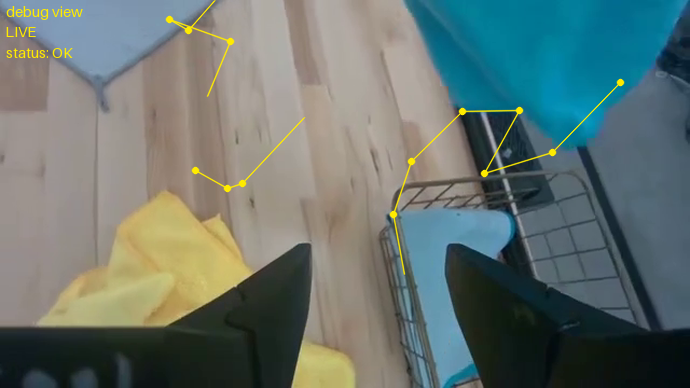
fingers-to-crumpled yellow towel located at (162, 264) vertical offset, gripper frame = 4.7 inches down
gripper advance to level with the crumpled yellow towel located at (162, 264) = 7.4 inches
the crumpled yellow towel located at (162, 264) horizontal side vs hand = left
